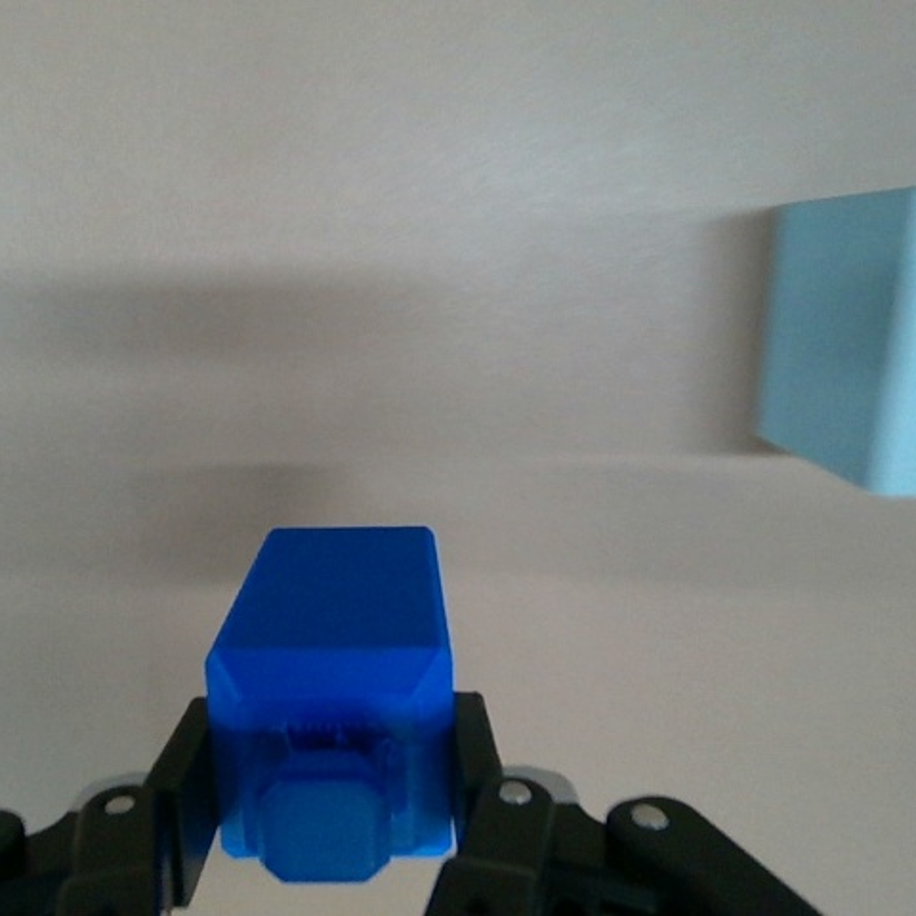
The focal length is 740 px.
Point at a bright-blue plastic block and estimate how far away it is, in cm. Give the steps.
Position in the image: (331, 701)
Endpoints: (209, 706), (453, 703)
Size in the image = √((453 − 209)² + (706 − 703)²) = 244 px
True size ≈ 4.5 cm
Depth = focal length × true size / size in the image = 740 × 4.5 / 244 = 13.6 cm
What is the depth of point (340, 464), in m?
0.304
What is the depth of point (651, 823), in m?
0.096
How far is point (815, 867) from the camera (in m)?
0.356
